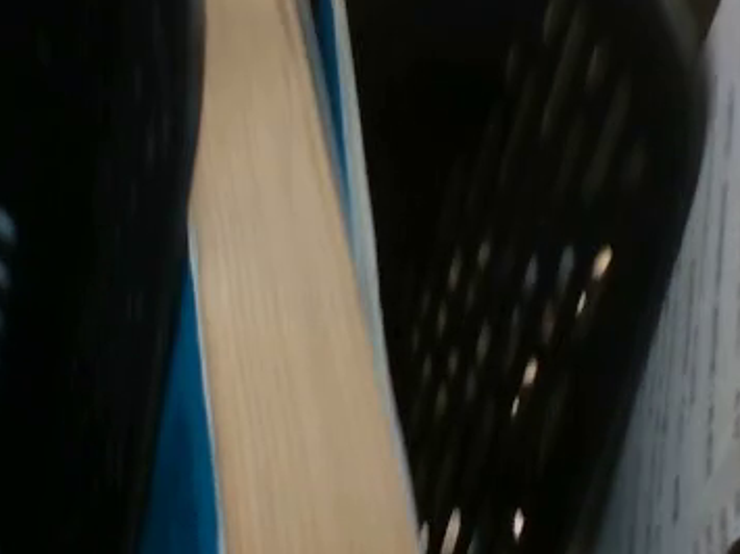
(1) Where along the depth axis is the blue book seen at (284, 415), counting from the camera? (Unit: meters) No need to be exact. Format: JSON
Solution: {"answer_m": 0.18}
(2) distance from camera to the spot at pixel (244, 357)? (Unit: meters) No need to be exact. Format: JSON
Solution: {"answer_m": 0.18}
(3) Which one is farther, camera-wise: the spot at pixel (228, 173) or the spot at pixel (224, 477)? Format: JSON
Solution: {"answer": "spot at pixel (228, 173)"}
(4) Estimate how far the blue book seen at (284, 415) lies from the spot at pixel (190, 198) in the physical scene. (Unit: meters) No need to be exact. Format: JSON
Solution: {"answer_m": 0.04}
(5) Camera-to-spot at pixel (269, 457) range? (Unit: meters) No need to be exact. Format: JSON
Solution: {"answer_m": 0.17}
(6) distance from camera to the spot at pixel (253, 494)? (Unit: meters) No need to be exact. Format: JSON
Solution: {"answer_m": 0.17}
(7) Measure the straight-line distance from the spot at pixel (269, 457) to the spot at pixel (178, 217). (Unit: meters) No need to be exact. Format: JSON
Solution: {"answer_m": 0.04}
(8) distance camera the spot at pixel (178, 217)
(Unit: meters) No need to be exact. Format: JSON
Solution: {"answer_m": 0.19}
